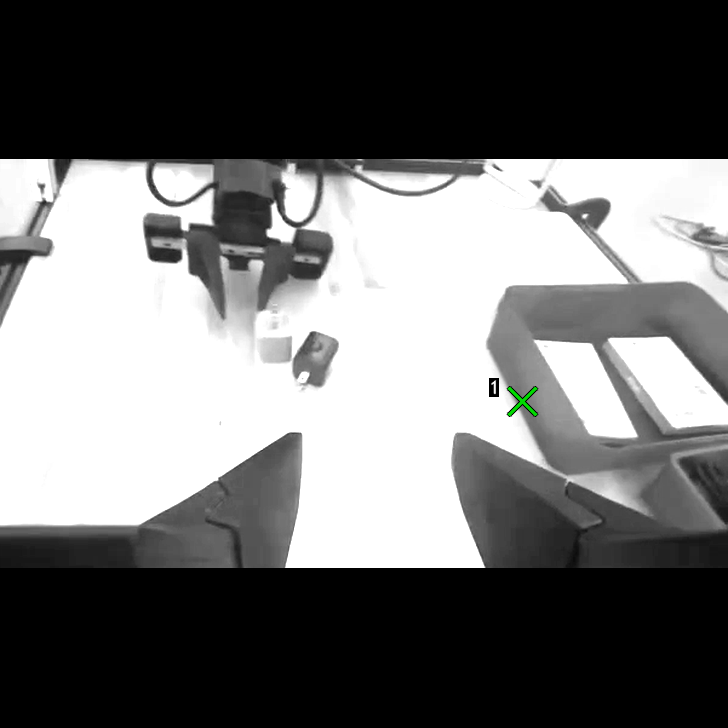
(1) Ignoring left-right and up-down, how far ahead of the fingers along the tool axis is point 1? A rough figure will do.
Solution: Approximately 253 mm
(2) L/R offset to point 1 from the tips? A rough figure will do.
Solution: Right by 165 mm
